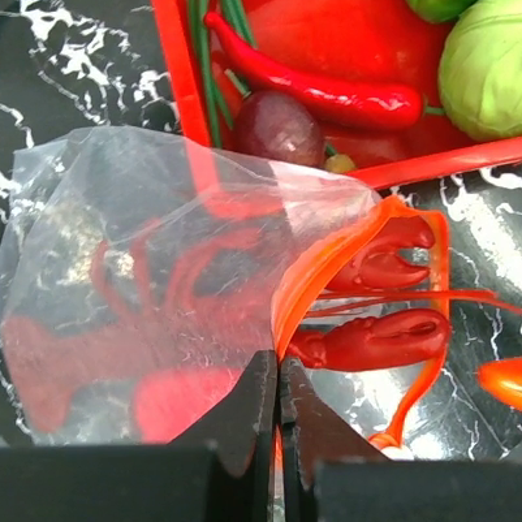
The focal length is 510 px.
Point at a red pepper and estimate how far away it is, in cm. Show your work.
Pixel: (350, 103)
Endpoints: (223, 49), (416, 122)
Span in the image = √((416 - 223)² + (122 - 49)²) = 206 px
True span ≈ 14.1 cm
Distance from the camera = focal length · true span / span in the image = 510 · 14.1 / 206 = 34.9 cm
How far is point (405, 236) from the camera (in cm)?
28.3
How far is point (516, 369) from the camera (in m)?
0.156
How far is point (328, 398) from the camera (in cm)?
38.1
